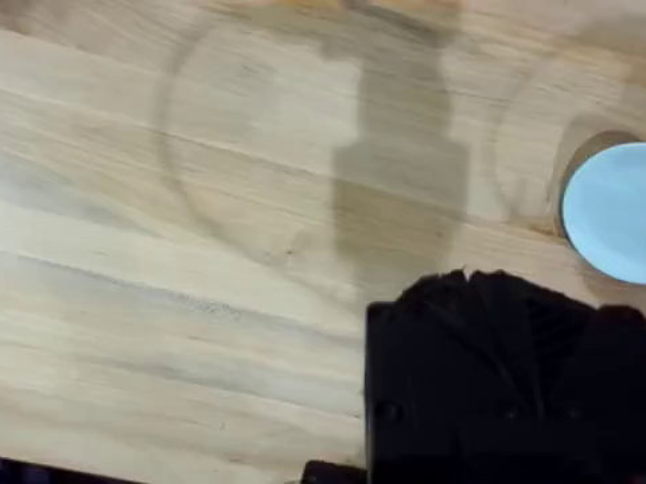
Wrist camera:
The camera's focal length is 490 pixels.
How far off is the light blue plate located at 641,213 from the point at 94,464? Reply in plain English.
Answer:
I'd say 572 mm.
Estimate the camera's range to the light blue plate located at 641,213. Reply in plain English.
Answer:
It's roughly 396 mm from the lens.
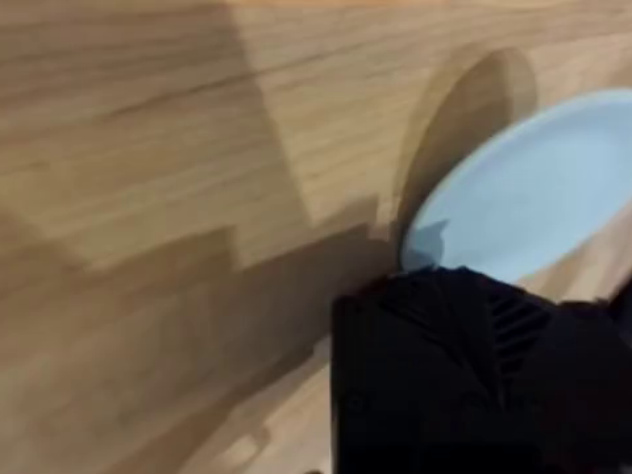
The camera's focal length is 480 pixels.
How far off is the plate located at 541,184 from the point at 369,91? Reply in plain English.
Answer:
I'd say 98 mm.
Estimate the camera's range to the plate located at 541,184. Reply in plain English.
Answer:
It's roughly 195 mm from the lens.
